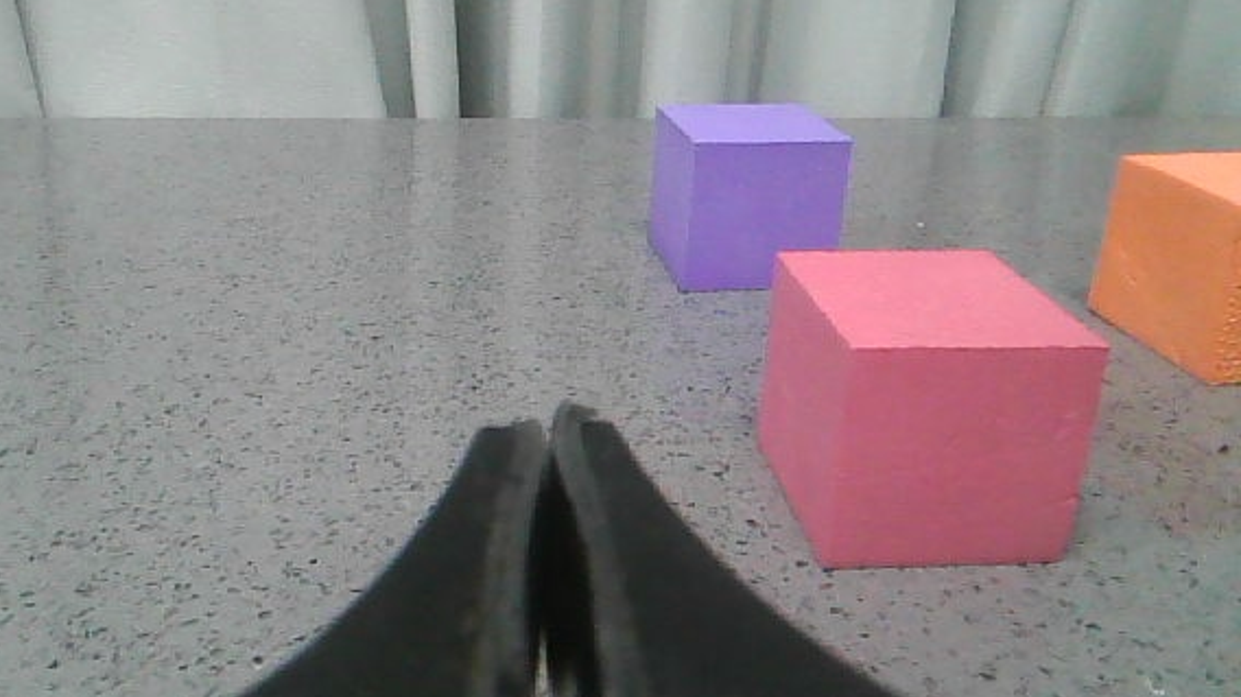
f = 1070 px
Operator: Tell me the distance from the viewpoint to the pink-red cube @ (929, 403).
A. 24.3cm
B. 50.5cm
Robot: A.
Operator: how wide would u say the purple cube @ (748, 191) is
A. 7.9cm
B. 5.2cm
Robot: A.
